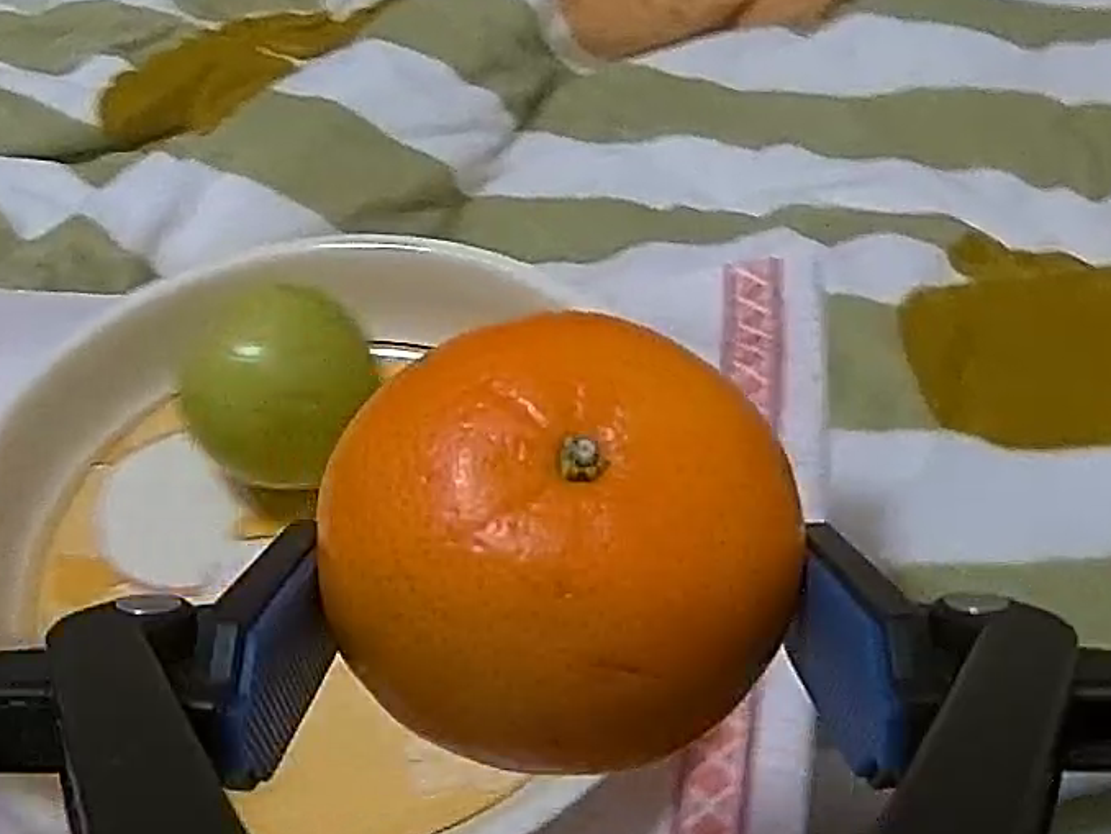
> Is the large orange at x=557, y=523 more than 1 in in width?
yes
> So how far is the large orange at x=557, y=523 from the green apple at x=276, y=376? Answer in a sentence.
The large orange at x=557, y=523 and the green apple at x=276, y=376 are 7.9 in apart.
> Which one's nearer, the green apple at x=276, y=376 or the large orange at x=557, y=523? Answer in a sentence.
Weighing the green apple at x=276, y=376 against the large orange at x=557, y=523 for camera distance, the nearer is the large orange.
